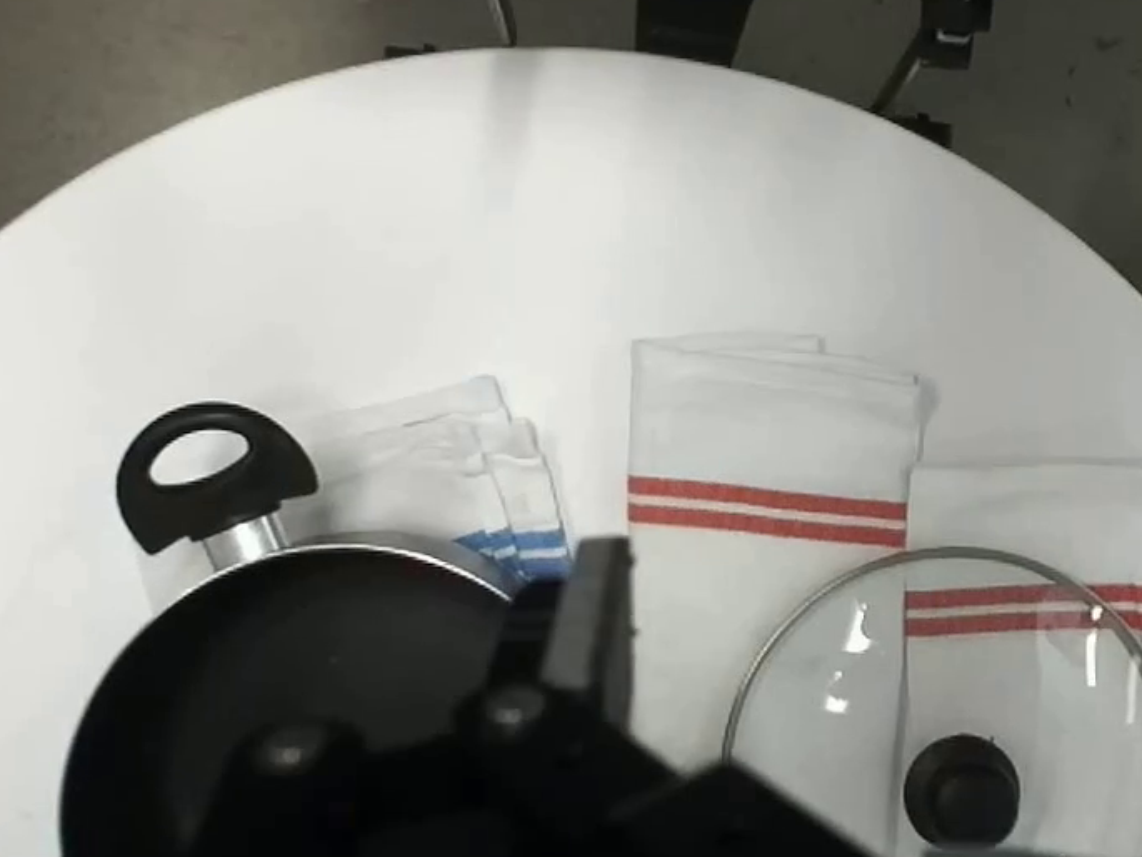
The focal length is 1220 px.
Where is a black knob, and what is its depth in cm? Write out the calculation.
Position in the image: (962, 772)
Edges: (904, 791), (1019, 791)
Apparent size = 1019 - 904 = 115 px
Real size ≈ 5.9 cm
Depth = focal length × real size / apparent size = 1220 × 5.9 / 115 = 62.6 cm
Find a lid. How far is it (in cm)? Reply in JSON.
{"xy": [954, 706], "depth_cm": 66.2}
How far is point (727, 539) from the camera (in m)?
0.65
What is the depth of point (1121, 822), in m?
0.67
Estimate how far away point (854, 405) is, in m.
0.65
